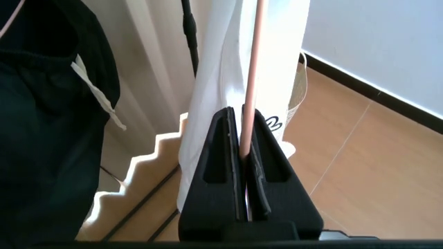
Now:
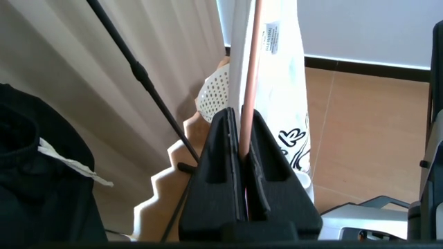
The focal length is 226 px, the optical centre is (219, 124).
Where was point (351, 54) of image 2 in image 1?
[398, 89]
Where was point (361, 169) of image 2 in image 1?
[361, 205]
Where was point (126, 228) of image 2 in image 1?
[119, 173]
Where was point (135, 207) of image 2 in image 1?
[133, 157]
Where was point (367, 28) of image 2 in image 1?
[428, 68]
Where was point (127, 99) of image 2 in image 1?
[163, 52]
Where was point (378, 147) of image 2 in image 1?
[387, 190]
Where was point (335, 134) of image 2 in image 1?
[348, 162]
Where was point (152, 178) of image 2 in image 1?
[158, 136]
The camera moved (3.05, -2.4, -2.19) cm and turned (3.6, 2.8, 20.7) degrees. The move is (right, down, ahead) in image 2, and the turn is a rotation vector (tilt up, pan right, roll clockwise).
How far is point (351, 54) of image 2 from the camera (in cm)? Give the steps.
Match in image 1: (398, 89)
Lens distortion: small
With the camera's turn undone = (398, 89) rotated by (-3.6, -2.8, -20.7) degrees = (358, 48)
Disparity in x = 358 - 351 = 7 px, too small to triangulate
Depth ≈ 128.5 cm
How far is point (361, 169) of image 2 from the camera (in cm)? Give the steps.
Match in image 1: (361, 205)
Lens distortion: small
With the camera's turn undone = (361, 205) rotated by (-3.6, -2.8, -20.7) degrees = (370, 165)
Disparity in x = 370 - 361 = 9 px, too small to triangulate
Depth ≈ 107.6 cm
